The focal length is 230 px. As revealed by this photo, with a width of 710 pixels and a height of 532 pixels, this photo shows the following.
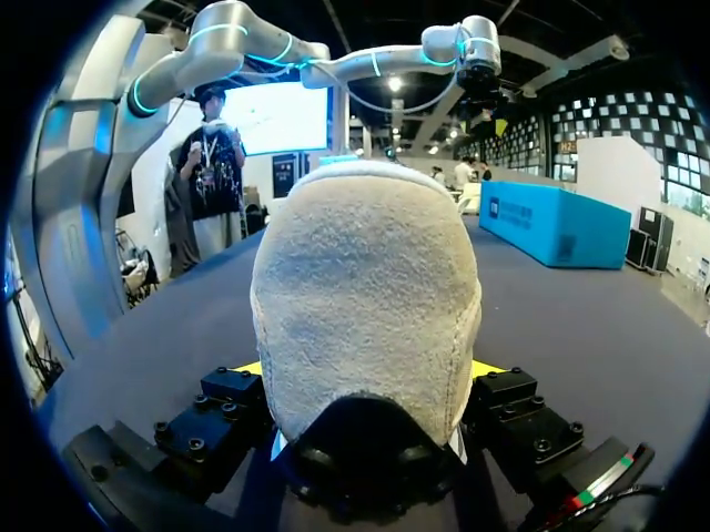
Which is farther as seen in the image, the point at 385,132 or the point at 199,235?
the point at 385,132

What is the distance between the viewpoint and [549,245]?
321 millimetres

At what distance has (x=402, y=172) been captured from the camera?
2.51 inches

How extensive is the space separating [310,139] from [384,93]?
14.036 feet

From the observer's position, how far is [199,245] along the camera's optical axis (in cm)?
112.4

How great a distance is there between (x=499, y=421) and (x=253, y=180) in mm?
4590

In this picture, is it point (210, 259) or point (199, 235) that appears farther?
point (199, 235)

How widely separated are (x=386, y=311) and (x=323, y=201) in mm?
34

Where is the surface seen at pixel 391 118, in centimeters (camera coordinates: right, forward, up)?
(55.6, 531.5, 418.9)

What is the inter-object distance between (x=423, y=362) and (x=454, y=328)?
0.013 metres

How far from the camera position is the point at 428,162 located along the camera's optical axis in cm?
525.2

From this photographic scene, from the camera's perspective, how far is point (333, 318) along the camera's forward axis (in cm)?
6.0

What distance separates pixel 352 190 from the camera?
0.061 meters

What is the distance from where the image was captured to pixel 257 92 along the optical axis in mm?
1319

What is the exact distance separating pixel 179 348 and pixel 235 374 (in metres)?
0.139

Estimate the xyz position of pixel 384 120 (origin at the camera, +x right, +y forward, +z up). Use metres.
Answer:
(0.372, 5.304, 4.090)

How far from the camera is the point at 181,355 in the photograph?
5.64 inches

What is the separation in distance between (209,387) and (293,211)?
75 millimetres

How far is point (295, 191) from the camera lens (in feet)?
0.208

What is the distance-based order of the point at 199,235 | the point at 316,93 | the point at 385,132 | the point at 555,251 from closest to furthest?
the point at 555,251, the point at 199,235, the point at 316,93, the point at 385,132

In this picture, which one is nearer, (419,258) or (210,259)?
(419,258)

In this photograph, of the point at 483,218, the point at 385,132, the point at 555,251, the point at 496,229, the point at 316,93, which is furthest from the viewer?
the point at 385,132

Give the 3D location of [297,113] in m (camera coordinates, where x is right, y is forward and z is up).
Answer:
(-0.585, 1.498, 1.282)
